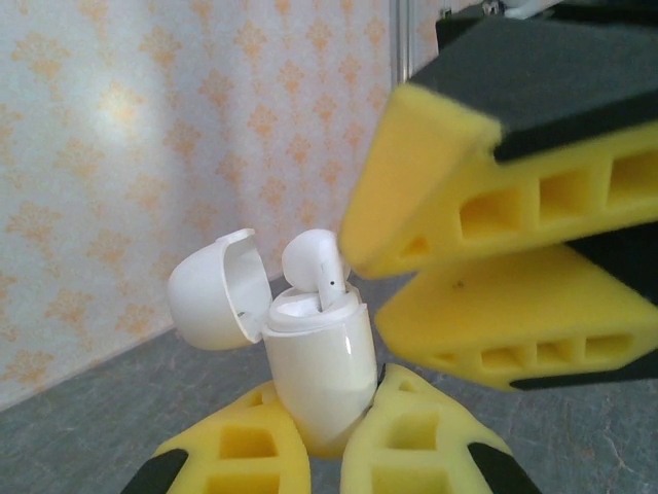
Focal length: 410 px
- Report the depth value at point <331, 330>. (in cm)
- approximately 7.7 centimeters
- Tell me the distance between the camera and point <196, 355>. (in cm)
- approximately 58.7 centimeters
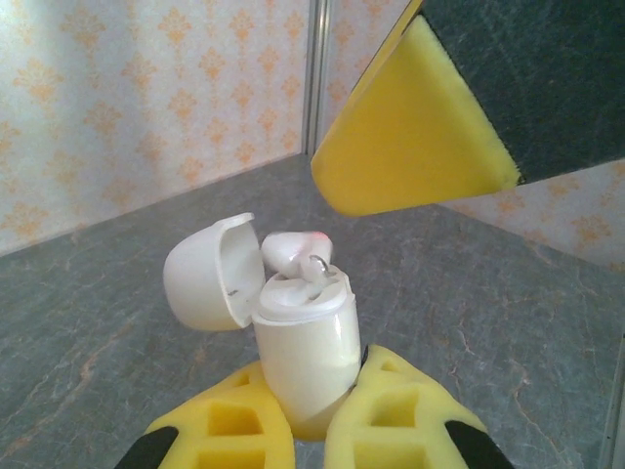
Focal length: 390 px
- Report the depth value at point <120, 319>. (in cm)
- approximately 45.4 centimeters
- Tell me the distance between the camera and point <592, 243>. (in cm)
- approximately 66.8 centimeters
